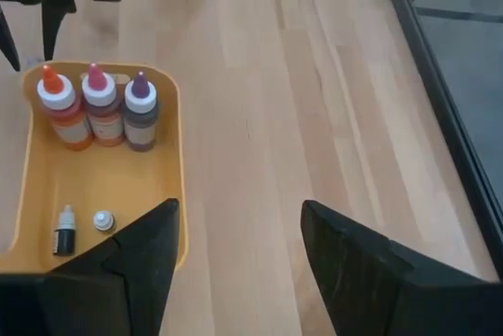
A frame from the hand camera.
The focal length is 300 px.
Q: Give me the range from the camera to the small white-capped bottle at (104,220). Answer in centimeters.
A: 27.8 cm
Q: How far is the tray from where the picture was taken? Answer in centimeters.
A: 33.3 cm
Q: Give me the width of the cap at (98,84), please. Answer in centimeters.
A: 2.7 cm
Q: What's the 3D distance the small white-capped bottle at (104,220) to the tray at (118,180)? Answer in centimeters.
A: 6.5 cm
